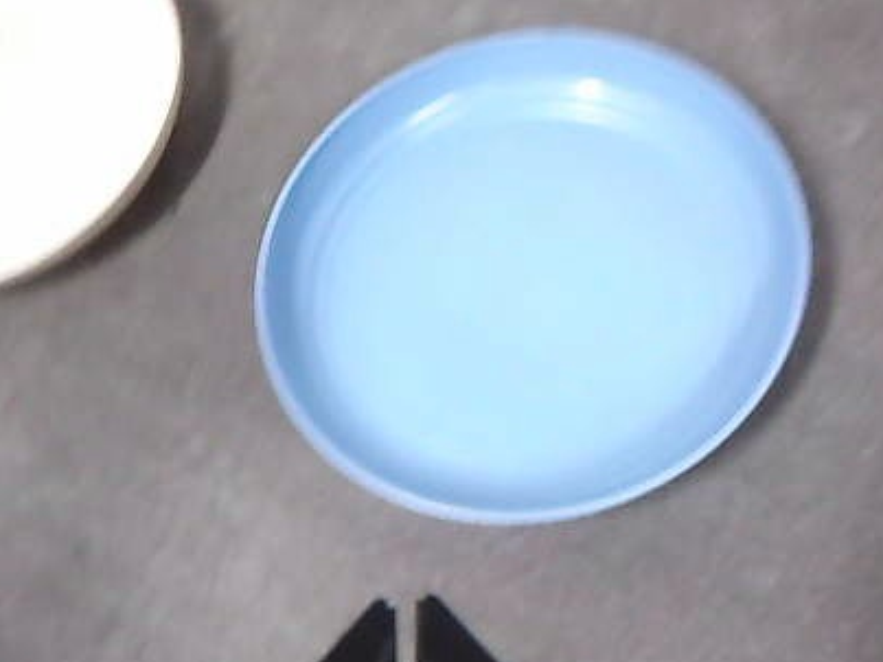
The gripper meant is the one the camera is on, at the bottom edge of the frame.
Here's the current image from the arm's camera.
Forward gap along the gripper's pointing direction between gripper tips and the blue plate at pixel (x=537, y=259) in centimeters?
around 27.1 cm
Is the closest approach of the TCP's axis to the blue plate within 4 cm?
no
